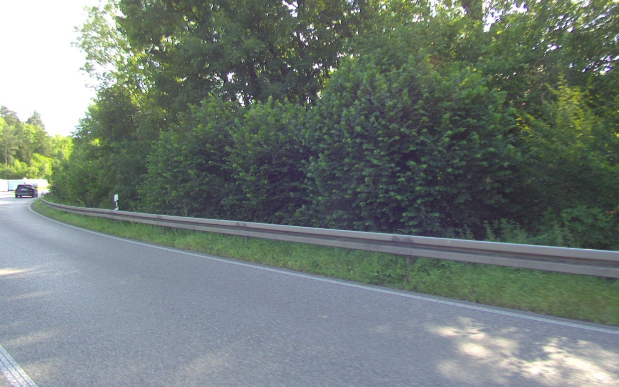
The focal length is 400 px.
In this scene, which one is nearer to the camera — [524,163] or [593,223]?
[593,223]

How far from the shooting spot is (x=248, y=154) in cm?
1198

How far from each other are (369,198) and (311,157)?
2462mm

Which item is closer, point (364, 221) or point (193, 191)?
point (364, 221)

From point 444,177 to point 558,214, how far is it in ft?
7.19

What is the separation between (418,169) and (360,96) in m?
2.16

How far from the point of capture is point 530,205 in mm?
8820

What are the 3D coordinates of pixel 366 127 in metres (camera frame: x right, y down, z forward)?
(1.22, -1.39, 8.68)

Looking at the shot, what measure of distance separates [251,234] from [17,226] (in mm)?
12921

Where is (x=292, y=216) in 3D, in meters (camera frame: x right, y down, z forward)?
(-0.45, 0.59, 10.80)

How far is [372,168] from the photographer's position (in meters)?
8.07

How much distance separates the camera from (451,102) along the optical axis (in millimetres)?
7970

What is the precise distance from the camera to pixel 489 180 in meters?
8.05

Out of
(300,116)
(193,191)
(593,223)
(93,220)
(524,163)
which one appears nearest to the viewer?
(593,223)

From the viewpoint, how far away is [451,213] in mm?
9525

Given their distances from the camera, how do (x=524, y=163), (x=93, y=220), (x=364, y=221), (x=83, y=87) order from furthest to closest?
(x=83, y=87)
(x=93, y=220)
(x=364, y=221)
(x=524, y=163)

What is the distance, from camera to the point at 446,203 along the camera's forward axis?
8.88 metres

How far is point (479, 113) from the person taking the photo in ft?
28.6

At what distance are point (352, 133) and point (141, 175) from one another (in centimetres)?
1267

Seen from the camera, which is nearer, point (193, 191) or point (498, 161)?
point (498, 161)

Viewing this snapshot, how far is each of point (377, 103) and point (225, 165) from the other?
578 cm

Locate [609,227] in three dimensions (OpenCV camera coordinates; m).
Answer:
(5.14, 0.57, 7.11)

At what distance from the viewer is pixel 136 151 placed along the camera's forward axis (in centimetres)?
1881
